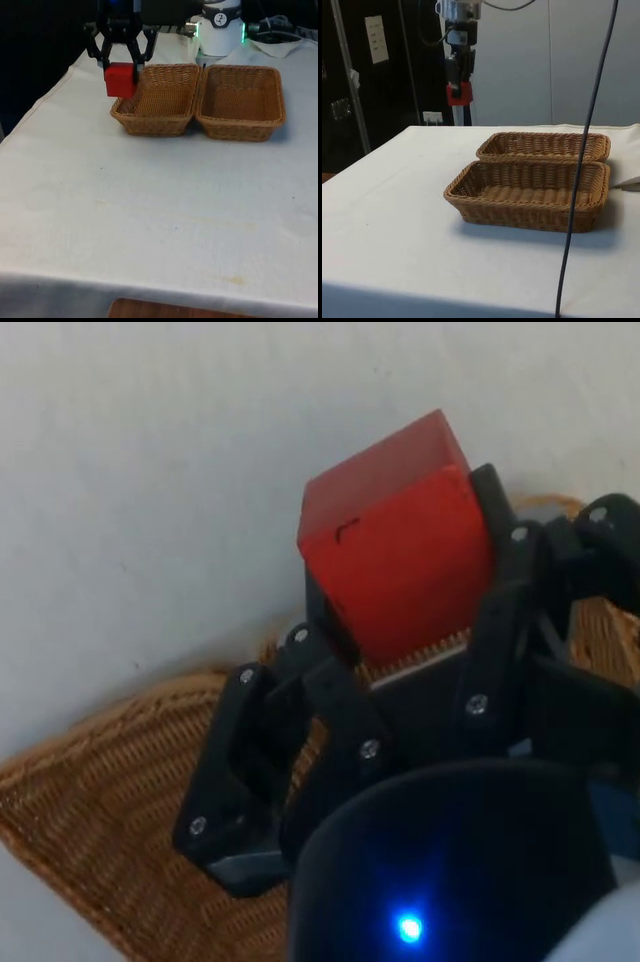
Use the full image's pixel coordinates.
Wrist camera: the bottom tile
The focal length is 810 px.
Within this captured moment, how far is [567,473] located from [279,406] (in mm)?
153

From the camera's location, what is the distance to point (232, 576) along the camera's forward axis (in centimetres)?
46.7

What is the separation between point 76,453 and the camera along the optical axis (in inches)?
17.03

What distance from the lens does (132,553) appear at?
18.21 inches

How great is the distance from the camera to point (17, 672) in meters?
0.510

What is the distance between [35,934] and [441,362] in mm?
529

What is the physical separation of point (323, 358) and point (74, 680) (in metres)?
0.251

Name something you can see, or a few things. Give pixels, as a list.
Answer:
- cube [401, 542]

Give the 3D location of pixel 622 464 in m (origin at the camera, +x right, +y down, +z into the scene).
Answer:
(0.156, -0.091, 0.423)

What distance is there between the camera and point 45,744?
0.464 meters

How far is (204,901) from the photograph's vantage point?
60.5cm

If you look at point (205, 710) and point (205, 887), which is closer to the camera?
point (205, 710)

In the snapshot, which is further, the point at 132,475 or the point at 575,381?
the point at 132,475

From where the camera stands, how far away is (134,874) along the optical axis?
1.858 ft

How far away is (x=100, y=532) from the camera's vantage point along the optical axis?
1.498ft

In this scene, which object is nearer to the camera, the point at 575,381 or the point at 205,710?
the point at 575,381

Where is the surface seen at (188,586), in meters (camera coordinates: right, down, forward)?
(-0.077, -0.032, 0.472)

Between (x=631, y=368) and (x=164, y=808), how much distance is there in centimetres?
38.8
